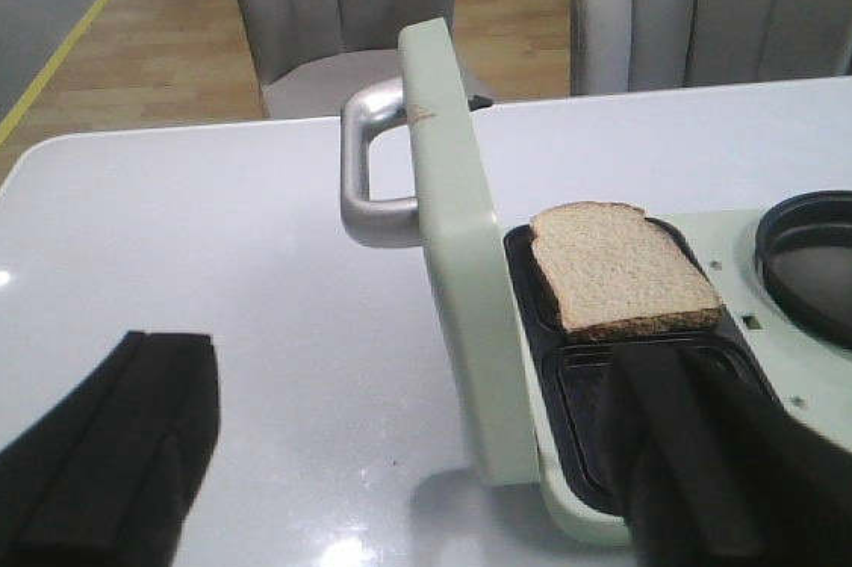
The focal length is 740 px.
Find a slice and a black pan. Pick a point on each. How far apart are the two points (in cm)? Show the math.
Slice: pixel (621, 278), depth: about 51.3 cm
Black pan: pixel (822, 241), depth: about 55.7 cm
Gap across the image: about 16.3 cm
Depth gap = 55.7 - 51.3 = 4.4 cm
Distance = sqrt(gap across the image^2 + depth gap^2) = sqrt(16.3^2 + 4.4^2) = 16.9 cm
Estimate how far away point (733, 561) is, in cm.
7.3
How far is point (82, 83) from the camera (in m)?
2.705
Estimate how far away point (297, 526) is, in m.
0.451
